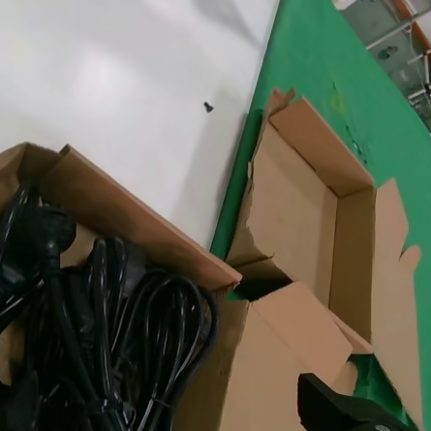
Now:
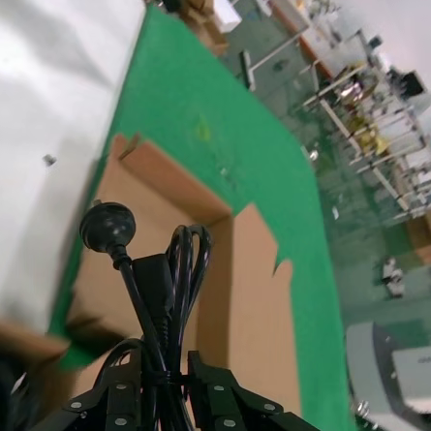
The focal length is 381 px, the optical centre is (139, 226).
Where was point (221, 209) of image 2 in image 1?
[365, 179]
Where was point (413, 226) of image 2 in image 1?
out of view
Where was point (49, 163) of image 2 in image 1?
[208, 109]
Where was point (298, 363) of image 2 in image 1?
[420, 353]
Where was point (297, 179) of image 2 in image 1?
[425, 166]
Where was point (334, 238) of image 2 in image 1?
hidden
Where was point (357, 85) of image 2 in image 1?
out of view
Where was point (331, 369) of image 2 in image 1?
out of view
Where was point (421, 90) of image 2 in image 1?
out of view
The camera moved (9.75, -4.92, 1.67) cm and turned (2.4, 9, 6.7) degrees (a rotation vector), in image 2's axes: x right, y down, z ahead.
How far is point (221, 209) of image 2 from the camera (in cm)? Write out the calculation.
Same point in image 1: (365, 179)
Lens distortion: small
Corrected for the turn = (365, 179) rotated by (-2.4, -9, -6.7) degrees = (284, 177)
Disparity in x = 284 − 221 = 63 px
Pixels from centre = 284 − 139 = 145 px
Depth = (focal length × move right − pixels from centre × move ahead) / disparity = (381 × 9.75 − 145 × 1.67) / 63 = (3714.75 − 242.15) / 63 = 3472.6 / 63 = 55.1 cm
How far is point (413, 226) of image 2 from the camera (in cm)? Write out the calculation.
Same point in image 1: out of view, so can't triangulate
Depth ≈ 466.6 cm
